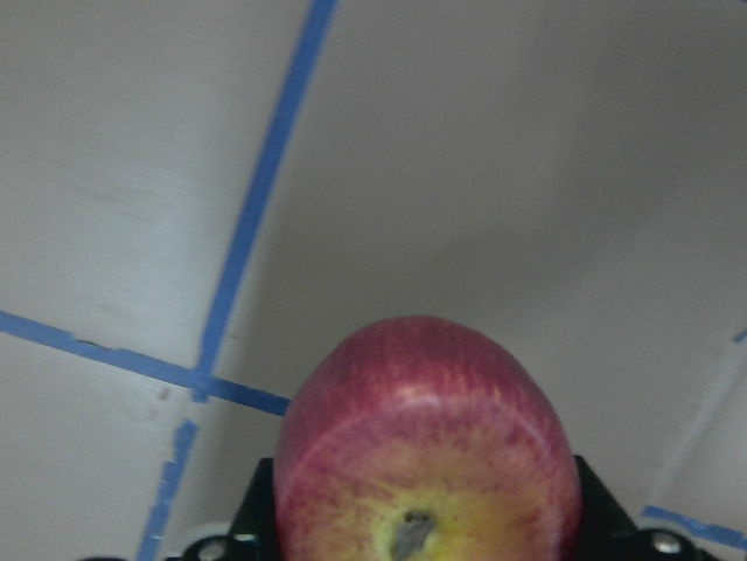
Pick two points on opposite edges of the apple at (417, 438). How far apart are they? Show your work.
Real size ≈ 7.7 cm
Opposite edges: (280, 438), (566, 438)
Size in the image = 566 - 280 = 286 px
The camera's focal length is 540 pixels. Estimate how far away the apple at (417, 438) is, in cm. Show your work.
Distance from the camera = focal length × real size / size in the image = 540 × 7.7 / 286 = 14.5 cm
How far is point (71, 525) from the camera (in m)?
0.272
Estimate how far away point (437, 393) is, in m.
0.136
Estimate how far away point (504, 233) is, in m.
0.244
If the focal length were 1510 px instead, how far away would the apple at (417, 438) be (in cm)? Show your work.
Distance from the camera = focal length × real size / size in the image = 1510 × 7.7 / 286 = 40.7 cm
